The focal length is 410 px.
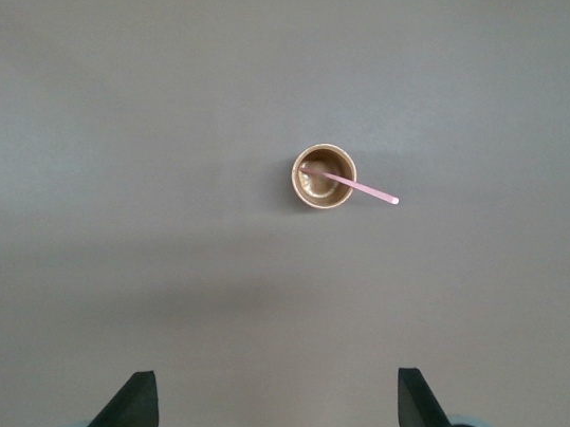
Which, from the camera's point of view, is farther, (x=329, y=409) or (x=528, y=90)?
(x=329, y=409)

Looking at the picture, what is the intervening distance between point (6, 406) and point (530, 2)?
1061 mm

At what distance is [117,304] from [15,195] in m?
0.23

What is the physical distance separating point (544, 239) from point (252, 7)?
57.8 centimetres

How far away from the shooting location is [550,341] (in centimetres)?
64.7

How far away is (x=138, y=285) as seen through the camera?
2.198ft

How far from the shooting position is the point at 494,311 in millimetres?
646

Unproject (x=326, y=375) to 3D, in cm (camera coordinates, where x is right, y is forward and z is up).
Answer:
(6.9, 67.1, -27.2)

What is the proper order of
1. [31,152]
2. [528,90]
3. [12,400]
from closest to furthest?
1. [528,90]
2. [31,152]
3. [12,400]

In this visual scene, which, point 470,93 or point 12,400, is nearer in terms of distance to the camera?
point 470,93

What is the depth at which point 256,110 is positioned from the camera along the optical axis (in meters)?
0.63

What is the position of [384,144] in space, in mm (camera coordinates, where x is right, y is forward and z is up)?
(154, 628, 107)

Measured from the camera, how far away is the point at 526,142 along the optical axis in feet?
2.02

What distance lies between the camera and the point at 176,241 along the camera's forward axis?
0.66 meters

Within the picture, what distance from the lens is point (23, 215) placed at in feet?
2.19

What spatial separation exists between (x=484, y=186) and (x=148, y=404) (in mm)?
613

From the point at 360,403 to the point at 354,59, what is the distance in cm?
55.6

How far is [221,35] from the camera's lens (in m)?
0.62

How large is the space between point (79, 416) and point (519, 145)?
0.85m

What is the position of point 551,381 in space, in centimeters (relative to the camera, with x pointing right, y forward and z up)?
(44.9, 65.4, -28.3)

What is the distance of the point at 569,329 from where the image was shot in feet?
2.11

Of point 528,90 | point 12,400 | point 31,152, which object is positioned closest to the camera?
point 528,90
